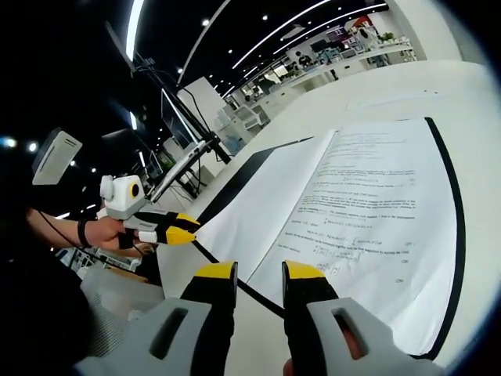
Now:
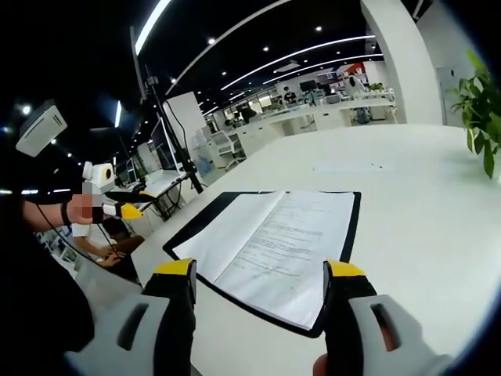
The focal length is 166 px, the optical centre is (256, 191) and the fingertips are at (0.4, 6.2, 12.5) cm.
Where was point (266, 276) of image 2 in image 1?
[344, 262]
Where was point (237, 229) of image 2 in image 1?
[278, 188]
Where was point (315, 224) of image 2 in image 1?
[397, 159]
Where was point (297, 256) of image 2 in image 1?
[389, 215]
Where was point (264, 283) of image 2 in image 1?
[346, 278]
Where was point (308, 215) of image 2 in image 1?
[381, 149]
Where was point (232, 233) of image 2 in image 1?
[272, 195]
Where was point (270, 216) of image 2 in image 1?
[323, 161]
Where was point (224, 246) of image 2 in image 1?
[263, 215]
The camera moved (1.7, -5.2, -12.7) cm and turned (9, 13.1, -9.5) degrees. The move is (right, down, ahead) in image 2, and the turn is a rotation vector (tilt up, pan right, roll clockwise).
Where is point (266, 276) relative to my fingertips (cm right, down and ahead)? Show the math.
Match in image 1: (344, 262)
Lens distortion: too large to triangulate
Estimated depth ≈ 24.0 cm
Right of the camera ≈ 1.5 cm
Down from the camera ≈ 13.5 cm
Offset = (right, down, depth) - fingertips = (1.5, 13.5, 24.0) - (0.4, 6.2, 12.5) = (1.1, 7.3, 11.5) cm
Between the fingers? no
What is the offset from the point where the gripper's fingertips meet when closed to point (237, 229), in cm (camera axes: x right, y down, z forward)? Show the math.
Match in image 1: (278, 188)
Lens distortion: small
Without the rotation = (278, 188) rotated by (-9, -13.1, 9.5) degrees = (238, 215)
Shift in y = 215 - 229 = -14 px
Pixels from centre = 215 - 191 = 24 px
Depth = (focal length · move down - pixels from centre · move ahead) / shift = (166 · (-5.2) - 24 · (-12.7)) / (-14) = (-863.2 - (-304.8)) / (-14) = -558.4 / (-14) = 39.9 cm
Right of the camera ≈ -4.8 cm
Down from the camera ≈ 9.2 cm
Offset = (right, down, depth) - fingertips = (-4.8, 9.2, 39.9) - (0.4, 6.2, 12.5) = (-5.2, 3.0, 27.4) cm
Between the fingers? no
